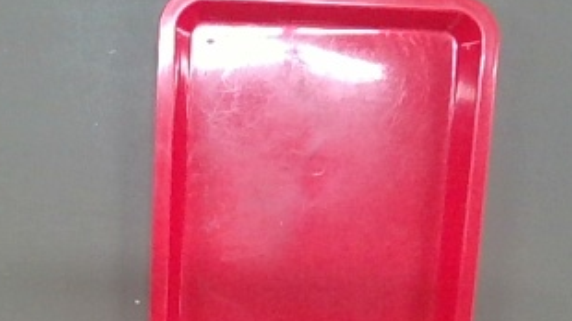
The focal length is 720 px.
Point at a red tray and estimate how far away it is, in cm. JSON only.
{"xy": [325, 118], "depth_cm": 58.9}
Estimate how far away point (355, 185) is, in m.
0.60
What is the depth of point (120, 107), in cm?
59.5
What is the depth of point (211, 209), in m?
0.60
